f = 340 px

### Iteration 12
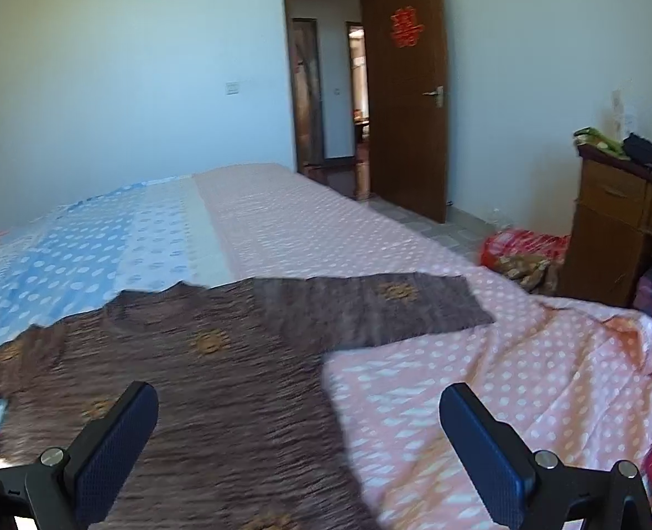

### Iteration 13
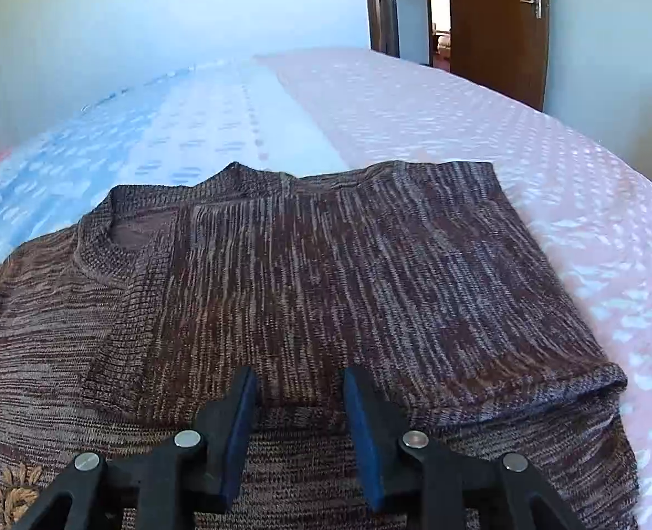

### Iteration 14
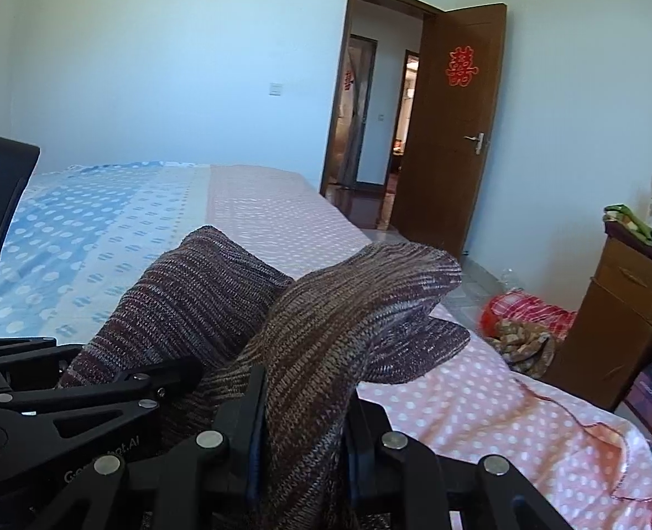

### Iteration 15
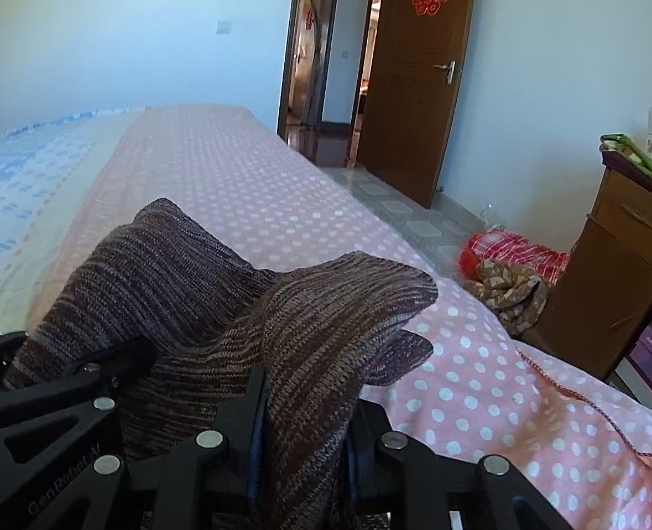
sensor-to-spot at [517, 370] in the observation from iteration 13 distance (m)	0.1
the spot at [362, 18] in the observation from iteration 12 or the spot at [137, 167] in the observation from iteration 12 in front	spot at [137, 167] in the observation from iteration 12
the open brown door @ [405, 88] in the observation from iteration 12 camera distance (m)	2.2
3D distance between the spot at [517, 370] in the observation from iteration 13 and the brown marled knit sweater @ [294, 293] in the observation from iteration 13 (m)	0.1
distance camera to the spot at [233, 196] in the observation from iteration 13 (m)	0.2
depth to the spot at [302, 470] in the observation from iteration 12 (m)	0.2
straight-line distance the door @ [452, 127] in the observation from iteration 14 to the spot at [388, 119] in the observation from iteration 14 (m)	2.0
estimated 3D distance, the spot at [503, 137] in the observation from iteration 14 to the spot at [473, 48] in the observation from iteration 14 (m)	0.7
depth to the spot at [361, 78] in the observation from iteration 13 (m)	0.5
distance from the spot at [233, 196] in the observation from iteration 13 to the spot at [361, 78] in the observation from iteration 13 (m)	0.4
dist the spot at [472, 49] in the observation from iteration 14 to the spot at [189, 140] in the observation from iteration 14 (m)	2.0
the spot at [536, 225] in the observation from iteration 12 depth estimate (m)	1.7
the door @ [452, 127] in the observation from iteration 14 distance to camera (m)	2.2
